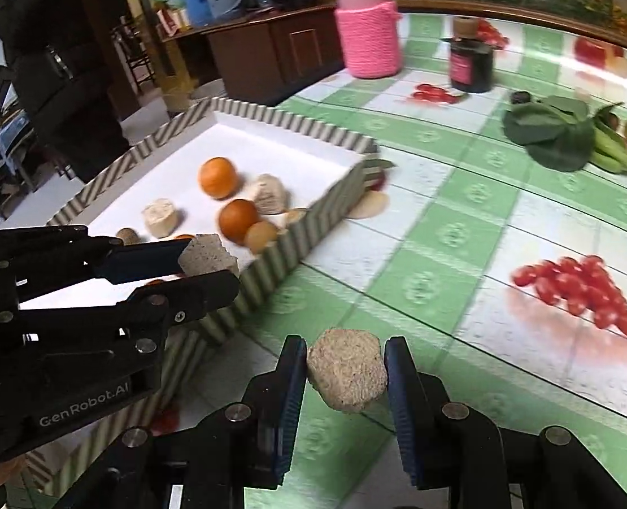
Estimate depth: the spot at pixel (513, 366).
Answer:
about 15.1 cm
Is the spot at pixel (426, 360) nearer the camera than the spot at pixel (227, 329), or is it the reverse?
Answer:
the spot at pixel (426, 360)
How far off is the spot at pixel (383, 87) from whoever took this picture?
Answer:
about 39.3 cm
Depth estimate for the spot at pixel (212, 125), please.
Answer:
about 37.0 cm
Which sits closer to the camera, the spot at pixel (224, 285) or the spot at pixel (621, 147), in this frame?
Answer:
the spot at pixel (224, 285)
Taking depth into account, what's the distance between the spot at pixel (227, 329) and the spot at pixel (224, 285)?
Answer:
about 5.3 cm
